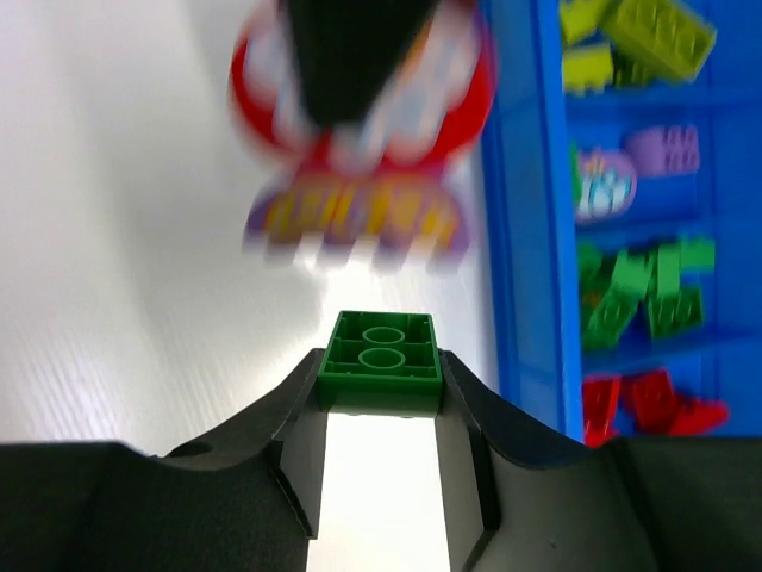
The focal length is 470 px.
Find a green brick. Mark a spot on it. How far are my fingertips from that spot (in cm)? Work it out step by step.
Where the fingertips would meet: at (380, 360), depth ≈ 14.9 cm
Green brick: at (379, 368), depth ≈ 12.2 cm
Ahead = object depth - fingertip depth = 12.2 - 14.9 = -2.7 cm
Right of the fingertips ≈ 0.0 cm
Down from the fingertips ≈ -0.1 cm
Distance = sqrt(ahead^2 + right^2 + down^2) = sqrt((-2.7)^2 + 0.0^2 + (-0.1)^2) = 2.7 cm
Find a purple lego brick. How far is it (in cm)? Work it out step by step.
Location: (662, 151)
Opposite edges: (659, 126), (663, 175)
Size in pixels = sqrt((663 - 659)^2 + (175 - 126)^2) = 49 px
Physical size ≈ 3.4 cm
Distance = focal length * physical size / size in pixels = 470 * 3.4 / 49 = 32.6 cm
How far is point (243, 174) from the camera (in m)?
0.27
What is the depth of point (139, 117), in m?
0.26
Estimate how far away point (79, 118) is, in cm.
24.8
